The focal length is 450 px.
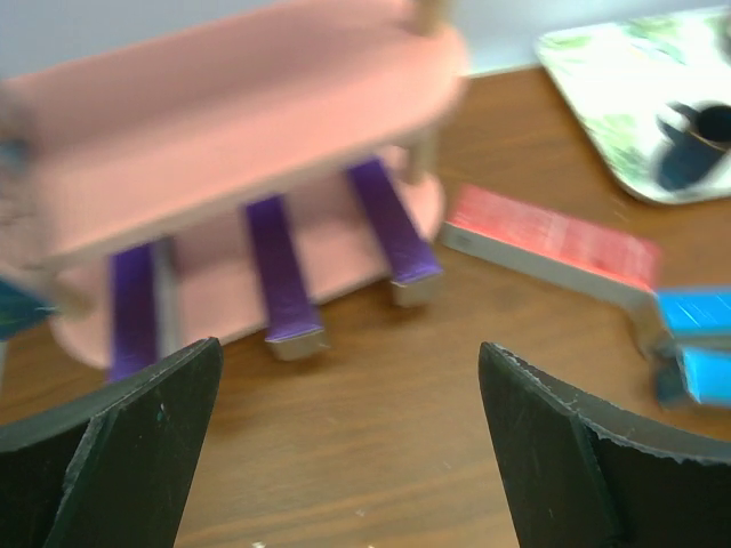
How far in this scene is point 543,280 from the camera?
0.450 m

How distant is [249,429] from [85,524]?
326mm

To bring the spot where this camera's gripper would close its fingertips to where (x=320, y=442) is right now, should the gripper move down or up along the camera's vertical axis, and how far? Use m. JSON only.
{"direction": "down", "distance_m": 0.116}

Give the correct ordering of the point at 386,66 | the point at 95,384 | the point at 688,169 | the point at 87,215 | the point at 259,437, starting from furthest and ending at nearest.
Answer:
the point at 688,169
the point at 95,384
the point at 259,437
the point at 386,66
the point at 87,215

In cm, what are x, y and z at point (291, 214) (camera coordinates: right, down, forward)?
(-8.4, -6.6, 46.2)

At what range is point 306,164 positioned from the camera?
275 mm

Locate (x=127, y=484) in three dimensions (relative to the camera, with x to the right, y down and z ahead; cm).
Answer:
(-5.0, 4.2, 9.0)

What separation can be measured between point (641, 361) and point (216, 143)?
40.3 cm

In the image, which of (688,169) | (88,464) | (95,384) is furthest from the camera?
(688,169)

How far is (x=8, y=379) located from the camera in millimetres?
411

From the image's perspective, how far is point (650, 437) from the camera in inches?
2.84

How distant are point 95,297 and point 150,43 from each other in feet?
0.767

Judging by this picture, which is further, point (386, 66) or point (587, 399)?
point (386, 66)

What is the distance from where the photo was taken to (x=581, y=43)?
627mm

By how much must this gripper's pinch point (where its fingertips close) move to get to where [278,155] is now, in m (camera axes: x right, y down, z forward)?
(-0.051, -0.101, 0.130)

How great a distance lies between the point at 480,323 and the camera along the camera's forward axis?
0.428 meters

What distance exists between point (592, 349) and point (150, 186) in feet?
1.277

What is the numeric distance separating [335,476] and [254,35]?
35.7 centimetres

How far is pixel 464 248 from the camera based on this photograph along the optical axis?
1.513 feet

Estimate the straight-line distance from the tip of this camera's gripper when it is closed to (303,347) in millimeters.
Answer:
226

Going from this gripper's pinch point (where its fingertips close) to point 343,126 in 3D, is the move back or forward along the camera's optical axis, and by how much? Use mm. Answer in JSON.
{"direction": "forward", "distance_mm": 142}

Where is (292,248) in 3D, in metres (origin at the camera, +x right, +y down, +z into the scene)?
(-0.069, -0.025, 0.384)

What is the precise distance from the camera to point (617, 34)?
2.081 feet

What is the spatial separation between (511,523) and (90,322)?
1.323 ft

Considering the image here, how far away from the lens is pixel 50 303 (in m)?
0.225

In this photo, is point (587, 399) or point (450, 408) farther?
point (450, 408)

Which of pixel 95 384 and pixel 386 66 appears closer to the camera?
pixel 386 66
